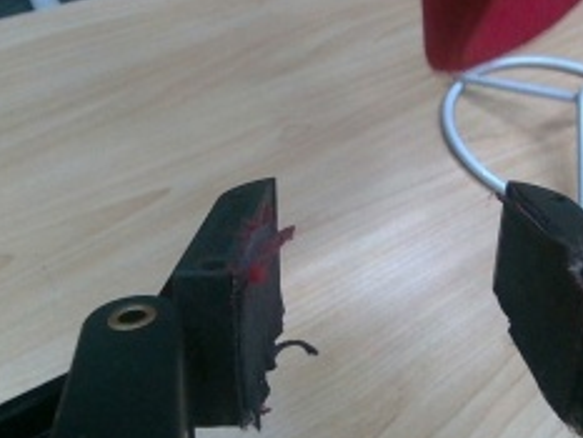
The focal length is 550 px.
Question: What's the distance from my viewpoint to point (534, 236)?
a. 8.5 cm
b. 5.1 cm
Answer: a.

Question: I want to know how far point (36, 73) is from point (146, 361).
a. 47.2 cm
b. 30.9 cm
Answer: b.

Question: Judging from the image, how far is point (121, 136) from point (421, 83)?
a. 69.9 cm
b. 17.4 cm
c. 34.8 cm
d. 8.7 cm
Answer: b.

Question: Quick one: depth of point (146, 361)?
a. 26.7 cm
b. 13.0 cm
c. 6.3 cm
d. 3.1 cm
Answer: c.

Question: Estimate the distance that separates point (46, 324) and point (541, 404).
a. 19.1 cm
b. 10.6 cm
Answer: a.

Question: From this vantage point, how far off is point (541, 404)?
a. 41.4 cm
b. 19.5 cm
Answer: b.

Question: Now determine: point (36, 73) or point (46, 324), which is farther from the camera?
a. point (36, 73)
b. point (46, 324)
Answer: a.

Question: Give me the depth of point (421, 83).
a. 56.2 cm
b. 98.3 cm
c. 18.4 cm
d. 32.1 cm
Answer: d.

